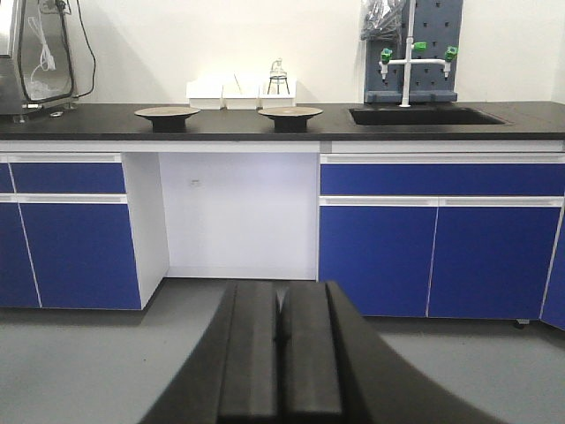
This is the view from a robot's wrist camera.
From the camera, how far is pixel (x=182, y=202)? [feet] No need to be exact.
Answer: 6 ft.
Tell me how far into the scene pixel (x=327, y=110) sits, measured from the camera. [feet] No need to be exact.
Answer: 6 ft.
Is the distance from the camera to pixel (x=406, y=83) smaller than the distance from the camera to pixel (x=333, y=121)?
Answer: No.
Where along the depth axis is pixel (x=274, y=246), counting from the camera? [feet] No need to be exact.
Answer: 6 ft.
Find the real distance, not the image one, between pixel (x=327, y=110) and pixel (x=149, y=363). [feet] No need to be exact.
Answer: 4 ft.
Tell me how far it is between pixel (x=274, y=246) and pixel (x=406, y=83). [feet] No need to be exact.
Answer: 3 ft.
